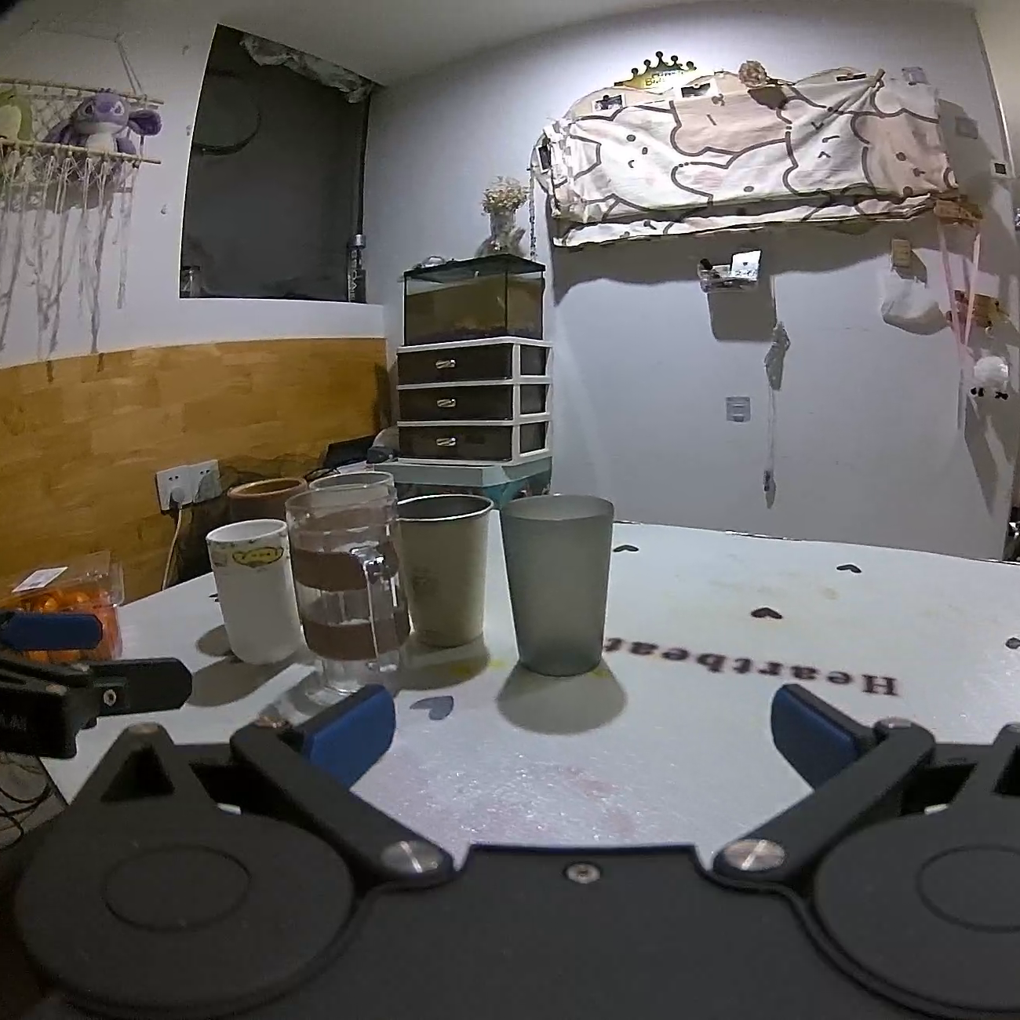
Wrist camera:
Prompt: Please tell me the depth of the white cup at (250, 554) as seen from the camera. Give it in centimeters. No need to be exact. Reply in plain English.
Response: Looking through the camera, the white cup at (250, 554) is about 35cm away.

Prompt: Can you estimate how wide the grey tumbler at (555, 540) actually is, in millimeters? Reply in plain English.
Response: The width of the grey tumbler at (555, 540) is 65mm.

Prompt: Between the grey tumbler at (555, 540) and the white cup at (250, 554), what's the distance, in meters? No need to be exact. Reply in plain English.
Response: The real-world distance between the grey tumbler at (555, 540) and the white cup at (250, 554) is approximately 0.21m.

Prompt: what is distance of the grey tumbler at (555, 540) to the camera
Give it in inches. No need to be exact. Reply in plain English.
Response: Measured from the camera, the grey tumbler at (555, 540) is 14in away.

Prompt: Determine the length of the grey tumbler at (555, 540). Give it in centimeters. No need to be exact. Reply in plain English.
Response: The span of the grey tumbler at (555, 540) along its longest direction is 12cm.

